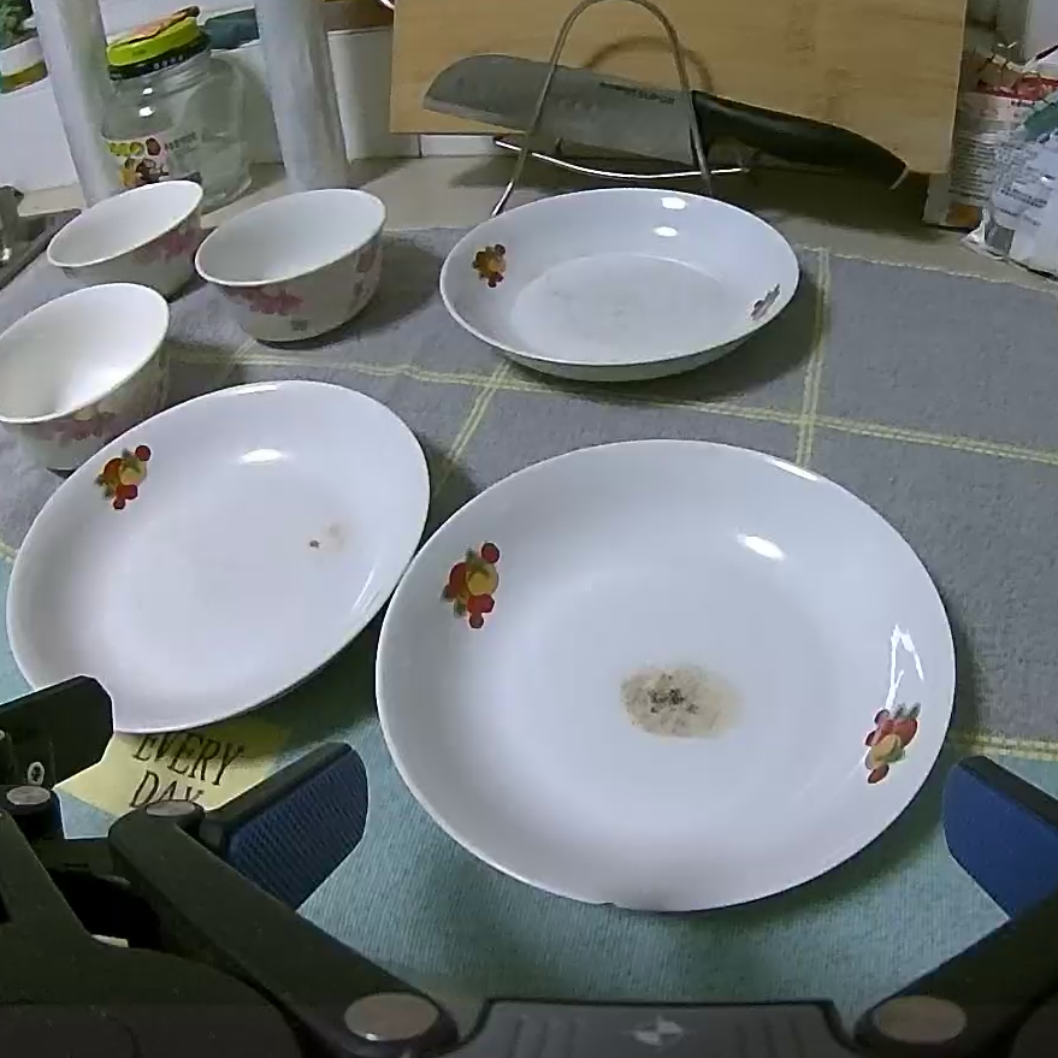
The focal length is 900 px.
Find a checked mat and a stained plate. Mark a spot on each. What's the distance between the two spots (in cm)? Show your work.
Checked mat: pixel (991, 400), depth ≈ 40.5 cm
Stained plate: pixel (666, 677), depth ≈ 29.2 cm
Difference across the image ≈ 19.3 cm
Depth difference = 40.5 − 29.2 = 11.3 cm
Straight-line distance = √(difference across the image² + depth difference²) = √(19.3² + 11.3²) = 22.4 cm
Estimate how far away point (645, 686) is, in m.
0.289
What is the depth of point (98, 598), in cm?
31.3
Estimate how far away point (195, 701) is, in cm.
28.2
